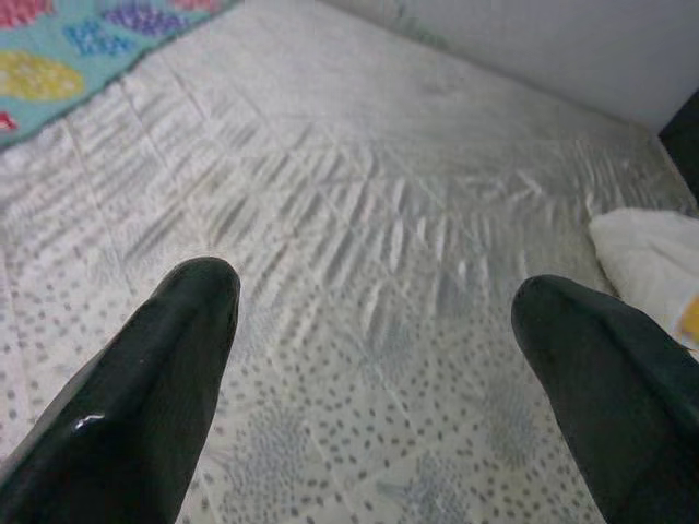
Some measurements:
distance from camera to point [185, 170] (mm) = 630
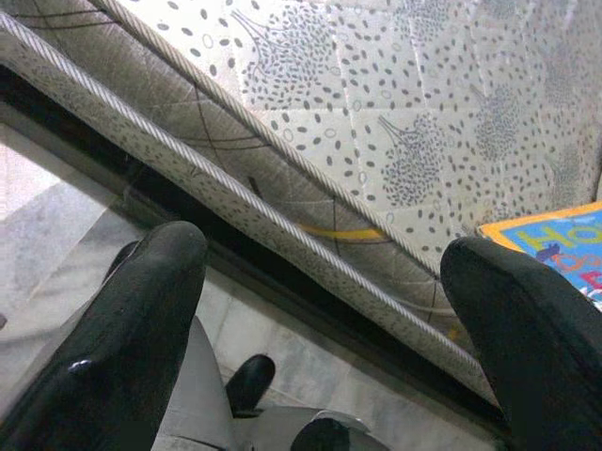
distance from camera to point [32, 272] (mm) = 588
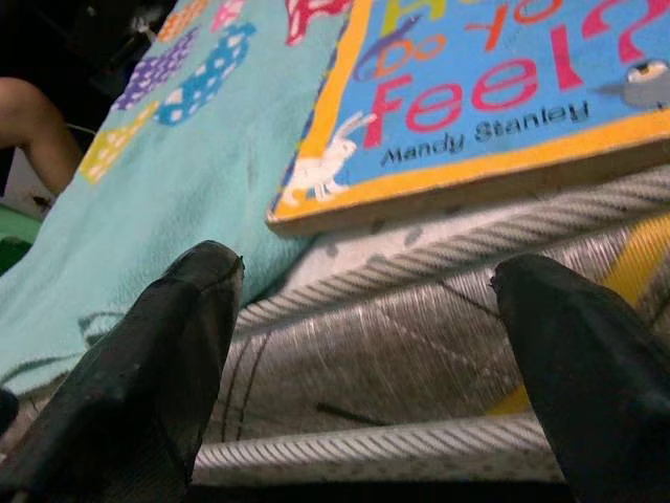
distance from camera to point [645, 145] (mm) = 111
